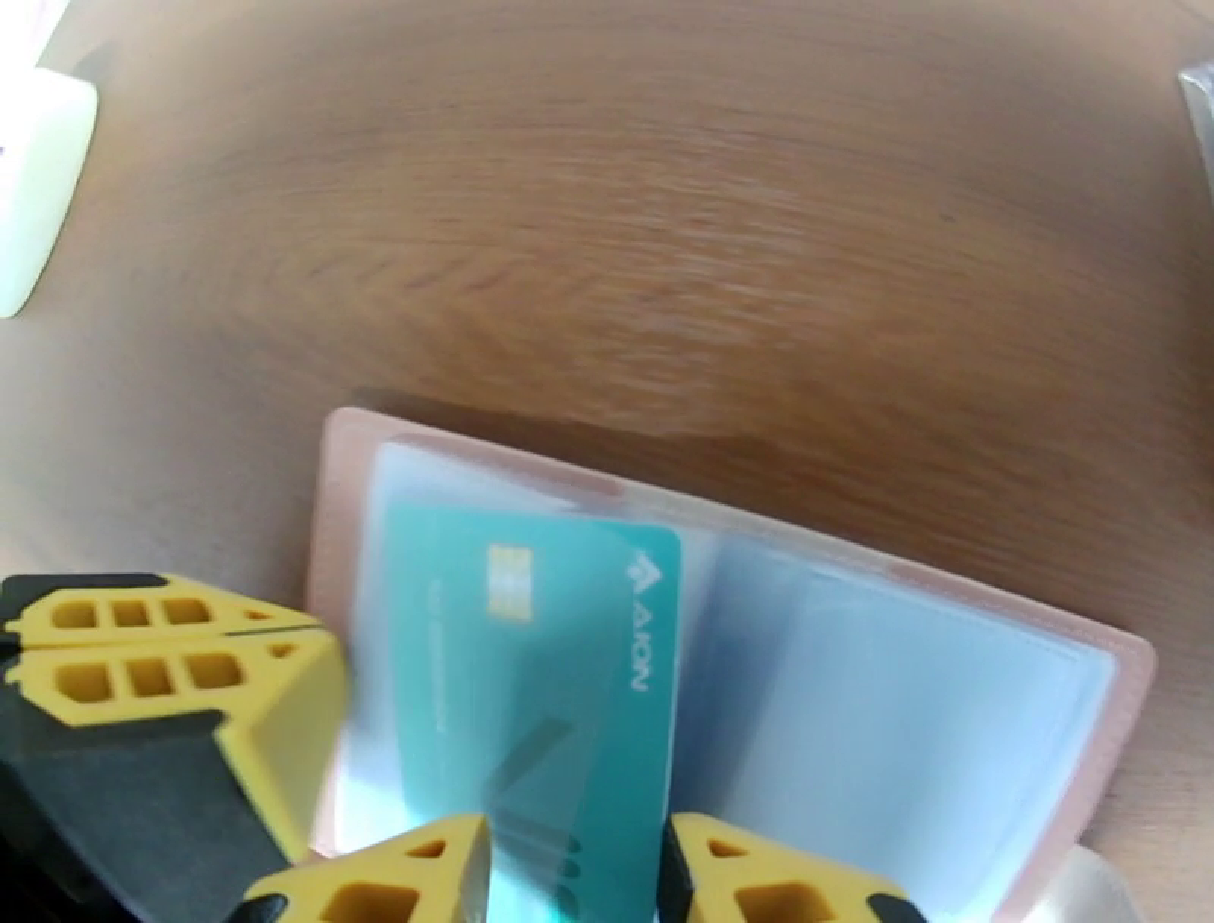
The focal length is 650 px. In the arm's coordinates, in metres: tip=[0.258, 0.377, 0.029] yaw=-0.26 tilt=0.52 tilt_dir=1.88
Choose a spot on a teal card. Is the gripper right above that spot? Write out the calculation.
Teal card: at (516, 667)
Going straight down, the gripper lands at: (612, 820)
Offset right in the picture ≈ -0.018 m
Offset up in the picture ≈ 0.023 m
Picture right, in the arm's axes = (cos(yaw), sin(yaw)) = (cos(-0.26), sin(-0.26)) = (0.966, -0.257)
Picture up, in the arm's axes = (-sin(yaw), cos(yaw)) = (0.257, 0.966)
Move = offset right × picture right + offset up × picture up = -0.018 × (0.966, -0.257) + 0.023 × (0.257, 0.966) = (-0.011, 0.027) m
New position = tip + move = (0.258, 0.377) + (-0.011, 0.027) = (0.247, 0.404) m
Distance to move = √((-0.011)² + 0.027²) = 0.029 m
Lined up (within 0.02 m)? 0.029 ≥ 0.02, so no
